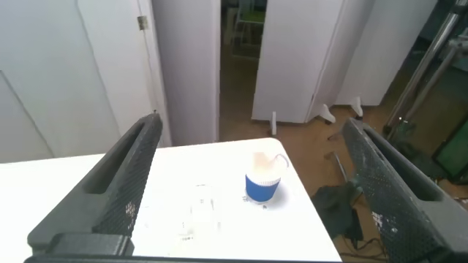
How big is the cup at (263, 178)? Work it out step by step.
Physical span ≈ 9.1 cm
Opposite edges: (255, 200), (272, 158)
Apparent span = sqrt((272 - 255)^2 + (200 - 158)^2) = 45 px
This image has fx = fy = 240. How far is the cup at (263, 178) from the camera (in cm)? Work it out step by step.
Depth = focal length * physical span / apparent span = 240 * 9.1 / 45 = 48.5 cm
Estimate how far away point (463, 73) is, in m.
2.639
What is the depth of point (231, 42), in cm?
263.7
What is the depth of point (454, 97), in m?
2.255
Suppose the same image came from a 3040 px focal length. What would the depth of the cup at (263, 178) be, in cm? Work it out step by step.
Depth = focal length * physical span / apparent span = 3040 * 9.1 / 45 = 614.8 cm
